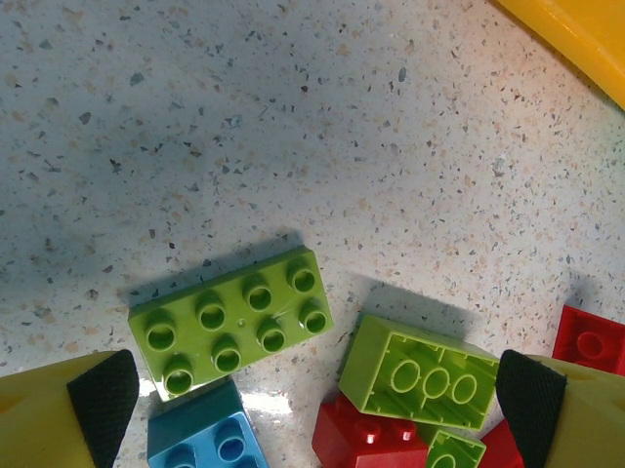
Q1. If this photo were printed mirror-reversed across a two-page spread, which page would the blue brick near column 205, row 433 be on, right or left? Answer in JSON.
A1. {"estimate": "right"}

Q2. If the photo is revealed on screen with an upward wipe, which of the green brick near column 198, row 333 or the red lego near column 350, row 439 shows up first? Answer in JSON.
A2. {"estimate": "the red lego"}

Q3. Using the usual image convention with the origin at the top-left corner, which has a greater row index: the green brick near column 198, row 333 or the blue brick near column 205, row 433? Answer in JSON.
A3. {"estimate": "the blue brick"}

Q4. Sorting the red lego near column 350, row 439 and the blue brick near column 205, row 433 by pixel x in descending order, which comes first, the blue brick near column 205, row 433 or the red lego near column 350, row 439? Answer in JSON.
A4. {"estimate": "the red lego"}

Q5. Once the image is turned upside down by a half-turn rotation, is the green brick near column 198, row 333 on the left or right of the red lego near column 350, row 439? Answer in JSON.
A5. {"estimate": "right"}

